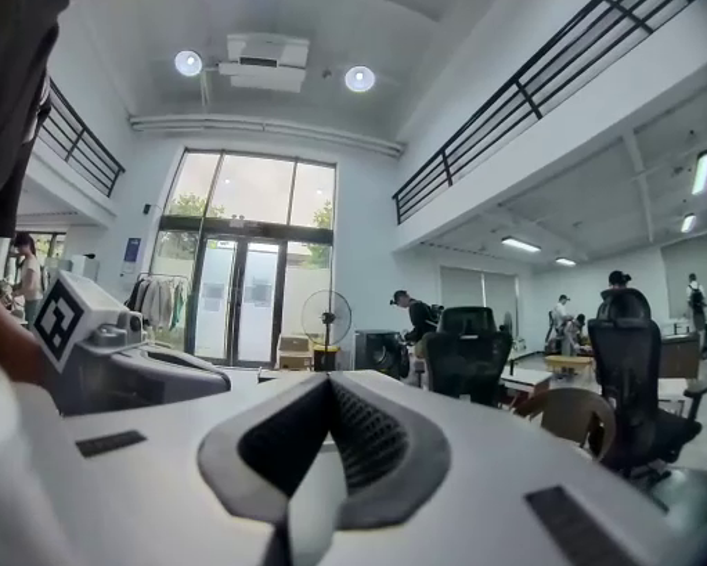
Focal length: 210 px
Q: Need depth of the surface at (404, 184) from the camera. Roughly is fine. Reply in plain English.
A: From the viewpoint of this photo, the surface at (404, 184) is 14 feet away.
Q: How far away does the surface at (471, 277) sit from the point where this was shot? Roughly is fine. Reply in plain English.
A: In this image, the depth of the surface at (471, 277) is roughly 17 feet.
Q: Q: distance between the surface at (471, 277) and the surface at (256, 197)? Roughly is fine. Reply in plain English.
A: Measured point to point, the surface at (471, 277) and the surface at (256, 197) are 18 feet apart.
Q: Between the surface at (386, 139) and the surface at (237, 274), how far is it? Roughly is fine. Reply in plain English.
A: The Euclidean distance from the surface at (237, 274) to the surface at (386, 139) measures 15 feet.
